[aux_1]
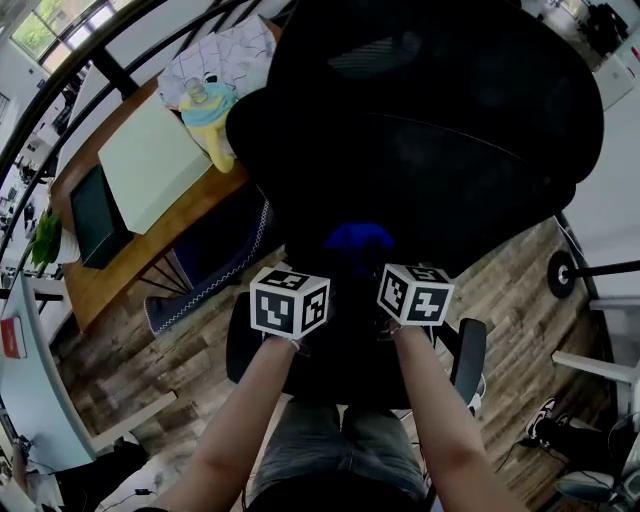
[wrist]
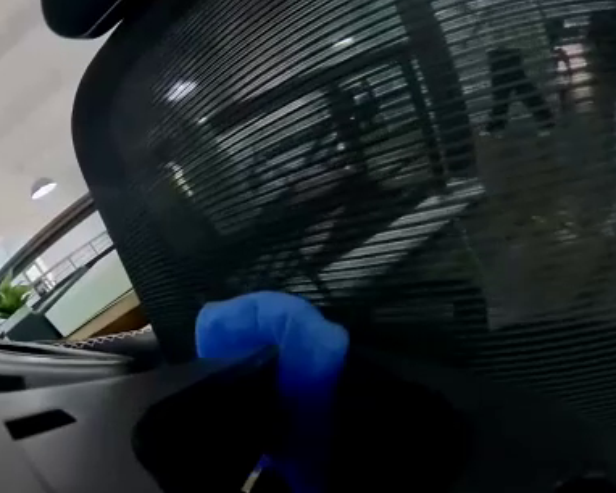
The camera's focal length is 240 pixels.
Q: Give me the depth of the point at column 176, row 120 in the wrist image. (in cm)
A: 13.5 centimetres
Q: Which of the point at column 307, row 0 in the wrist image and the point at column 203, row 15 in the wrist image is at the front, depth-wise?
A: the point at column 307, row 0 in the wrist image
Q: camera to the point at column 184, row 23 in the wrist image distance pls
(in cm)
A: 11.1 centimetres
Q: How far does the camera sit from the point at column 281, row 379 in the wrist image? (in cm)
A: 9.9 centimetres
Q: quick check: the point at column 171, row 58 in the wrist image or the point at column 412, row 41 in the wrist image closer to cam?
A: the point at column 412, row 41 in the wrist image
